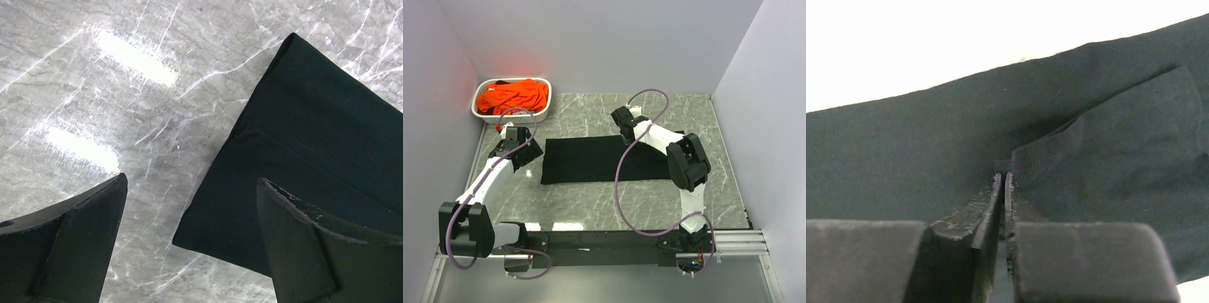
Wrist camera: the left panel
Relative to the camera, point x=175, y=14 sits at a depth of 8.2 inches.
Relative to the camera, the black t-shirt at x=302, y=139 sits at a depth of 9.9 inches.
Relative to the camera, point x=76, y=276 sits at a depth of 3.6 inches.
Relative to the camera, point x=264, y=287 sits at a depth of 11.4 inches.
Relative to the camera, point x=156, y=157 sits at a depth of 9.1 inches.
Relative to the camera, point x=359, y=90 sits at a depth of 9.9 inches.
